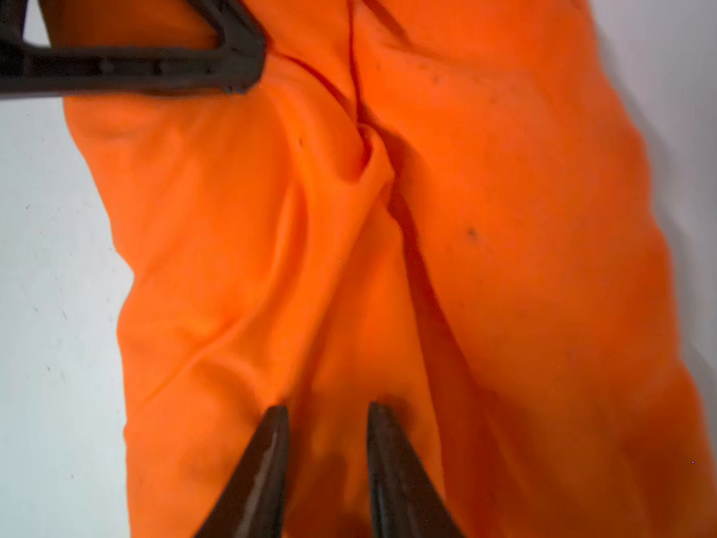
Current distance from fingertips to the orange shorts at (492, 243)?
6.8 cm.
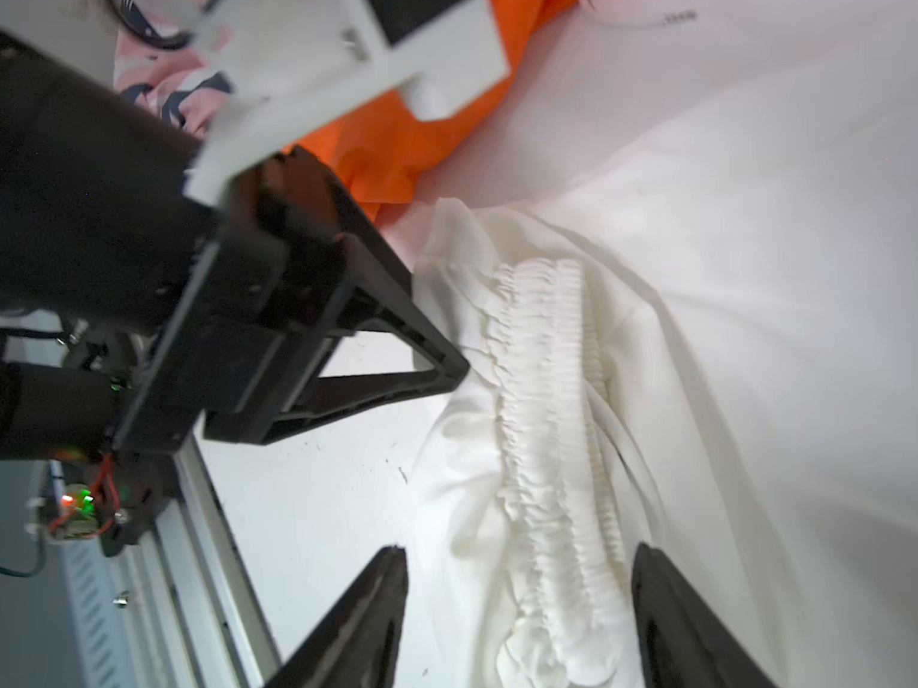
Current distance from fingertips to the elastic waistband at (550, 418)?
6.4 cm.
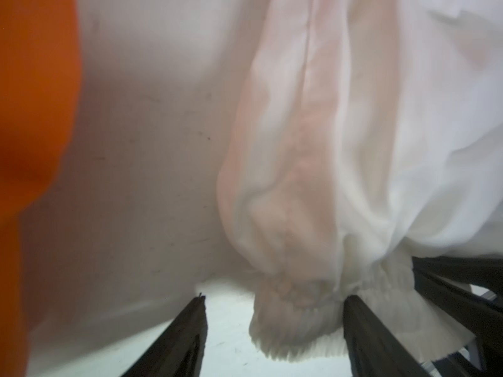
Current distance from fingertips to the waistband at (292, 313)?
0.9 cm.
